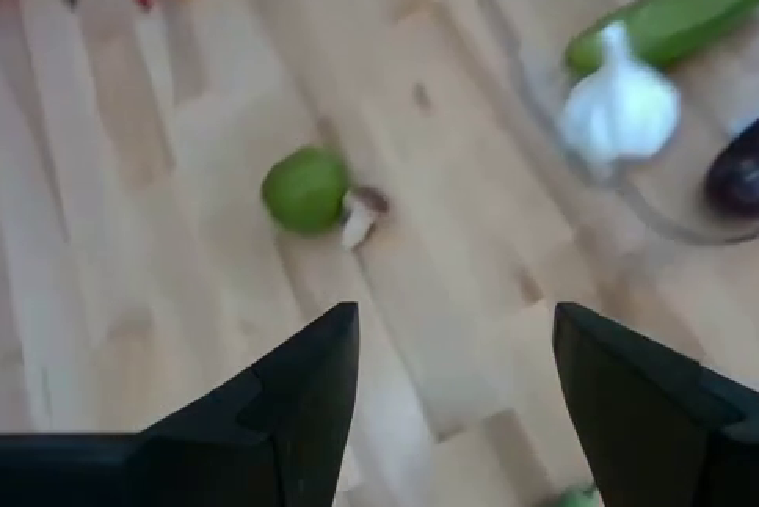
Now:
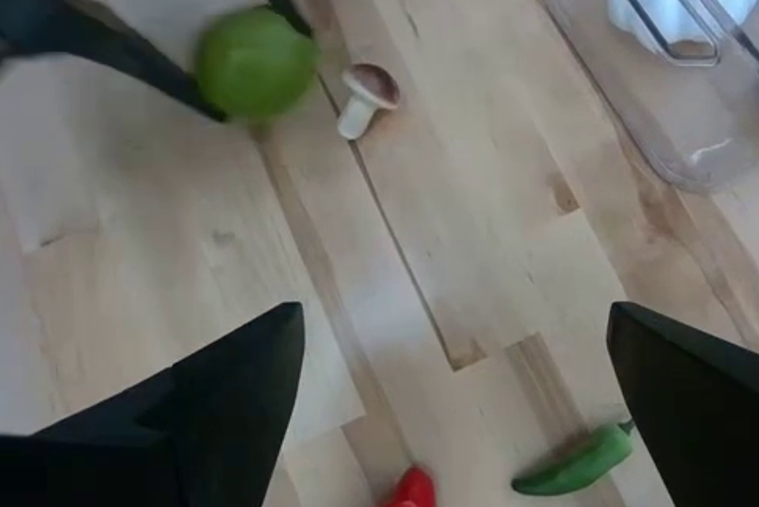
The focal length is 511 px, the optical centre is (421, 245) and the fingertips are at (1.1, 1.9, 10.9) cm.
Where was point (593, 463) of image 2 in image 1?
out of view
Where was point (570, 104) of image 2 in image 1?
[533, 211]
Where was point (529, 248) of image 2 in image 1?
[499, 334]
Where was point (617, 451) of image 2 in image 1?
out of view
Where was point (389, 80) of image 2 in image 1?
[382, 197]
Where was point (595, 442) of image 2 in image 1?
[561, 506]
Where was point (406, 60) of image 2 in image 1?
[397, 179]
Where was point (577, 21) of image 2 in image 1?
[539, 142]
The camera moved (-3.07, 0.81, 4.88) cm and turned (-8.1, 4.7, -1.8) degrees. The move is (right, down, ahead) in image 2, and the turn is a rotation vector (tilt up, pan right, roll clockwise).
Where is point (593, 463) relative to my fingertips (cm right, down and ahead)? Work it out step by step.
Same point in image 1: out of view, so can't triangulate
Estimated depth ≈ 20.9 cm
Right of the camera = (x - centre x) · depth / focal length = (593 - 421) · 20.9 / 511 = 7.0 cm
Down from the camera = (y - centre y) · depth / focal length = (463 - 245) · 20.9 / 511 = 8.9 cm
Offset = (right, down, depth) - fingertips = (7.0, 8.9, 20.9) - (1.1, 1.9, 10.9) = (5.9, 7.0, 10.0) cm
Between the fingers? no
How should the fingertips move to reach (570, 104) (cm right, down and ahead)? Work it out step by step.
Same point in image 1: (533, 211)
Lens distortion: small
With the camera's turn undone = (533, 211) rotated by (8.1, -4.7, 1.8) degrees = (494, 141)
Shift in x = 494 - 570 = -76 px
Pixels from centre = 494 - 421 = 73 px
Depth = (focal length · move right - pixels from centre · move ahead) / shift = (511 · (-3.07) - 73 · 4.88) / (-76) = (-1568.77 - 356.24) / (-76) = -1925.01 / (-76) = 25.3 cm
Right of the camera = (x - centre x) · depth / focal length = (570 - 421) · 25.3 / 511 = 7.4 cm
Down from the camera = (y - centre y) · depth / focal length = (104 - 245) · 25.3 / 511 = -7.0 cm
Offset = (right, down, depth) - fingertips = (7.4, -7.0, 25.3) - (1.1, 1.9, 10.9) = (6.3, -8.9, 14.4) cm
Between the fingers? no
